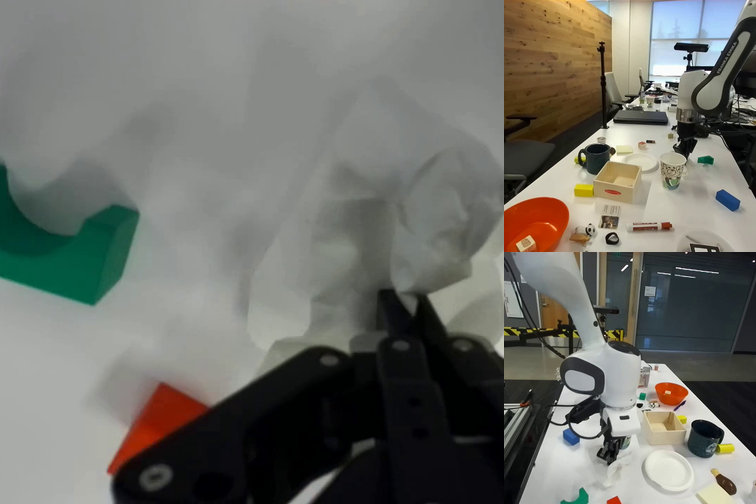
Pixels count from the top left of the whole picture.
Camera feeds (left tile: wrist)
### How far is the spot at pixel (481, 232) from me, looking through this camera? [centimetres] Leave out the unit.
14.5

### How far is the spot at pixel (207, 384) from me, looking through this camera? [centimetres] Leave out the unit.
22.1

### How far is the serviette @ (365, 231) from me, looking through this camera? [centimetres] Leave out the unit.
16.0

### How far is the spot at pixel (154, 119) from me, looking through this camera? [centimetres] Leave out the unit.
19.2

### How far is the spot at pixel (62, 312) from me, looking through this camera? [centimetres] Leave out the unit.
21.9

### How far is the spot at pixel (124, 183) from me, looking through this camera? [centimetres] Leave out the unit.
20.0

